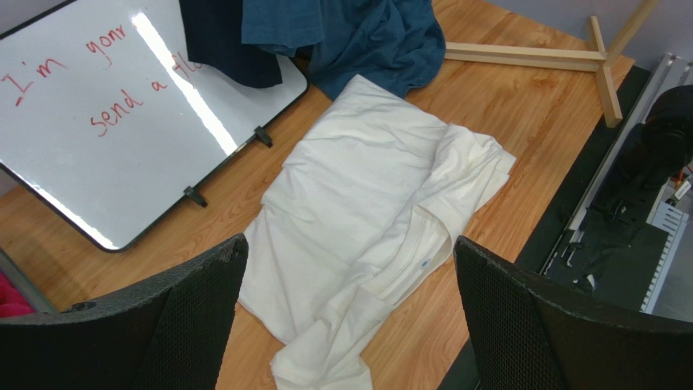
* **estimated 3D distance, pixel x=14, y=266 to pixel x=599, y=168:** 83 centimetres
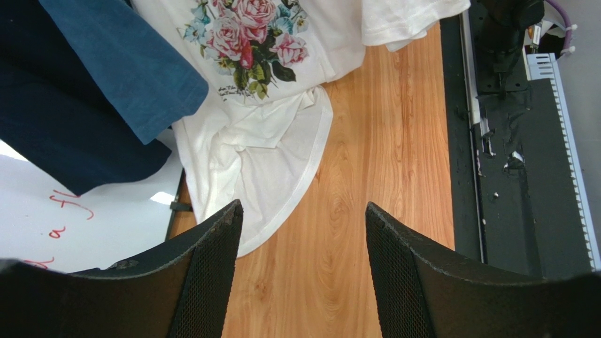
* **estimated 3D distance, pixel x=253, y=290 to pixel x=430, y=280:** 43 centimetres
